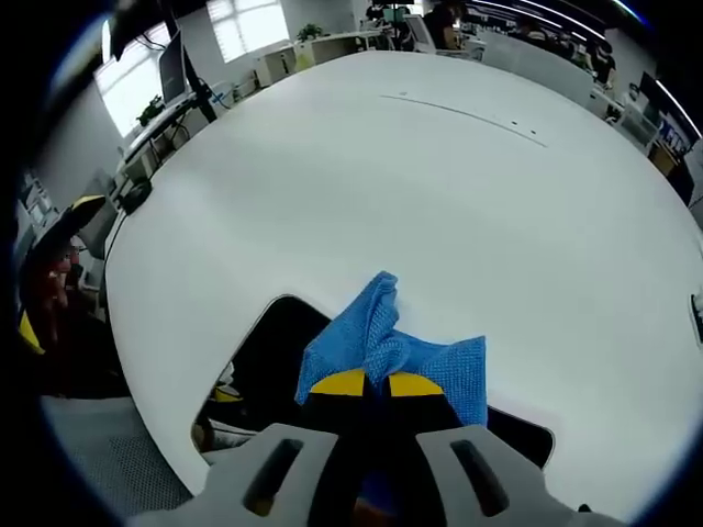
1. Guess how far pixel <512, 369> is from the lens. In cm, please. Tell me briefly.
The depth of pixel <512, 369> is 11.6 cm.
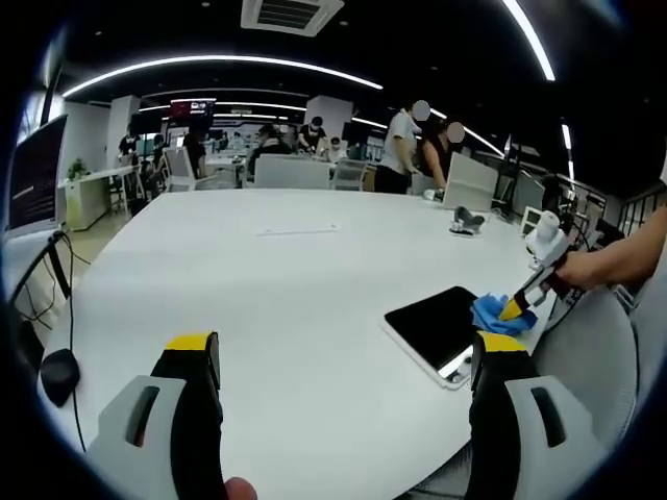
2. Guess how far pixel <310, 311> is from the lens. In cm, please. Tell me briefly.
The depth of pixel <310, 311> is 32.9 cm.
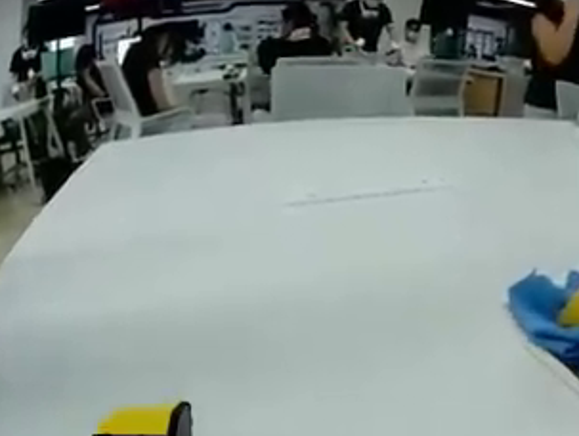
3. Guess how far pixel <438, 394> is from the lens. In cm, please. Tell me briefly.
The depth of pixel <438, 394> is 26.7 cm.
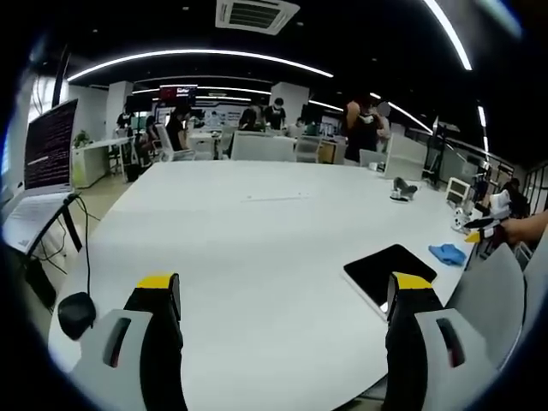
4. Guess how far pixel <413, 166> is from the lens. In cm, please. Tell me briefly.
The depth of pixel <413, 166> is 130.6 cm.
